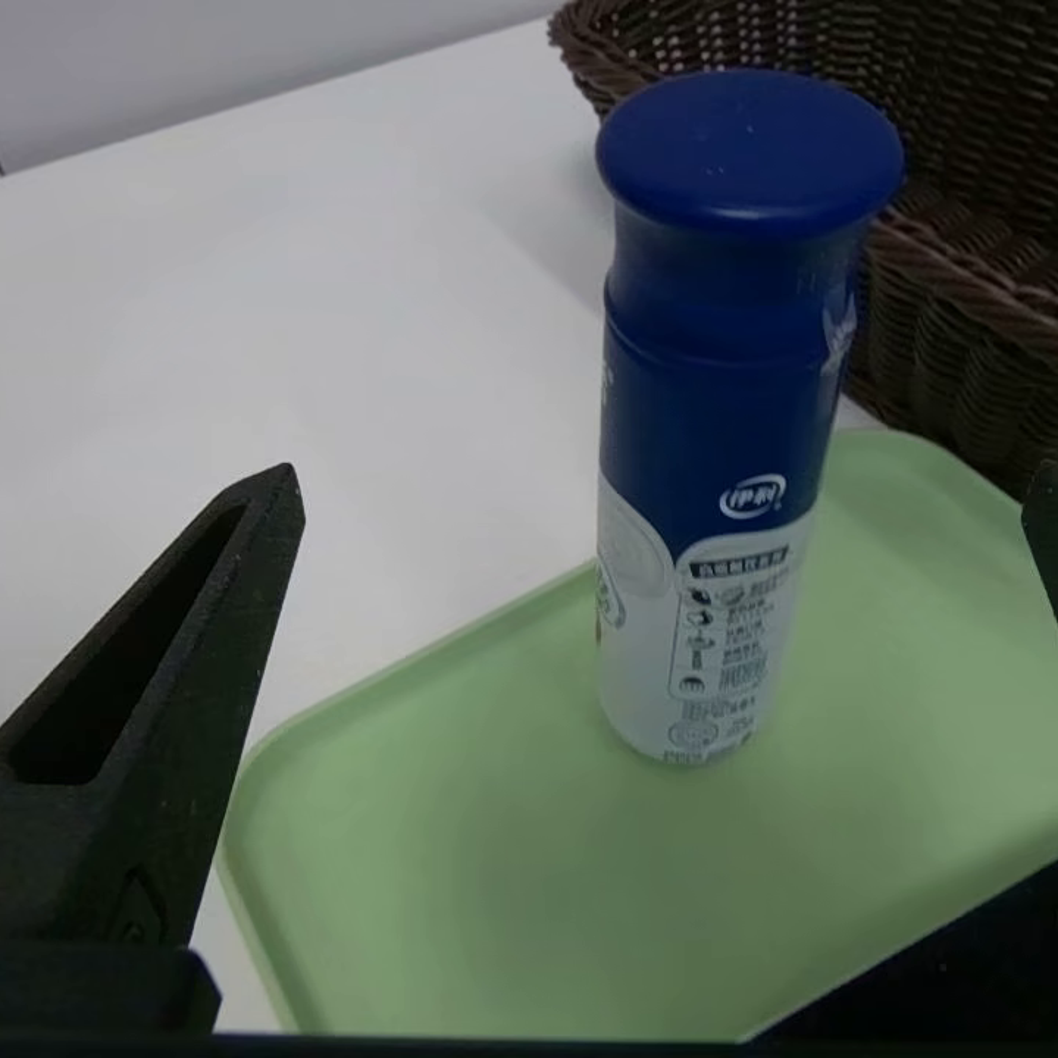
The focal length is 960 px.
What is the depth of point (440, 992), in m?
0.235
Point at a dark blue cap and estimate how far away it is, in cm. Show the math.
Location: (742, 152)
Opposite edges: (597, 154), (902, 154)
Span in the image = 902 - 597 = 305 px
Actual span ~ 4.8 cm
Distance from the camera = focal length * actual span / span in the image = 960 * 4.8 / 305 = 15.1 cm
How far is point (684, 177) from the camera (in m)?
0.143
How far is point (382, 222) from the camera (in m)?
0.474
